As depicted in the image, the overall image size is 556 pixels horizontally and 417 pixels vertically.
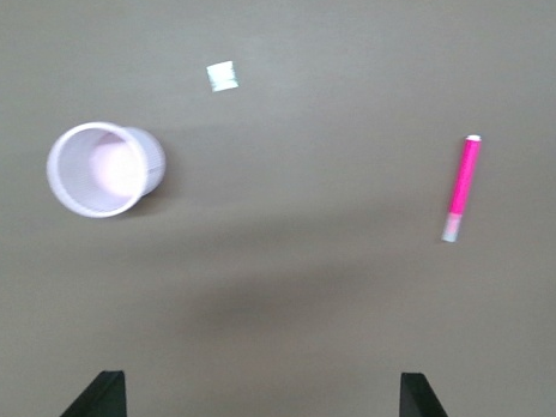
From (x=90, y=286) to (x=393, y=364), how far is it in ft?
1.283

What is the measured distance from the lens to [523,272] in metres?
0.581

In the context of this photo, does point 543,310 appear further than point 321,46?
Yes

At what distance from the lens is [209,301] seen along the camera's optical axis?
57.0 cm

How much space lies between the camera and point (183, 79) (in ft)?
1.713

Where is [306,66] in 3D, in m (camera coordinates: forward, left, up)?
(0.525, -0.032, 0.161)

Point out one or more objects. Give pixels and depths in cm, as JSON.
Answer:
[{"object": "pale scrap", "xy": [222, 76], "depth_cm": 52.3}]

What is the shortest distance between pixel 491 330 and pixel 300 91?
392mm

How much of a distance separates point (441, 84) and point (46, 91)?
0.448 metres

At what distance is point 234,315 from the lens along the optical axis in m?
0.575

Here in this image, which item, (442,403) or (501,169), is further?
(442,403)

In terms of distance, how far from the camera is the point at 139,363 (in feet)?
1.906

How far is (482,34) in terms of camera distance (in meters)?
0.526

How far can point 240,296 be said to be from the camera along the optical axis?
57.1 centimetres

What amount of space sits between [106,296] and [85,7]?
328 millimetres

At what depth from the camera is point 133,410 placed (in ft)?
1.943

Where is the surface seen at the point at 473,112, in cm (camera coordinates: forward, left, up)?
(54.2, -23.3, 11.5)

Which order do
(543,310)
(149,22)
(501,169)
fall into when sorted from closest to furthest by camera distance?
(149,22)
(501,169)
(543,310)
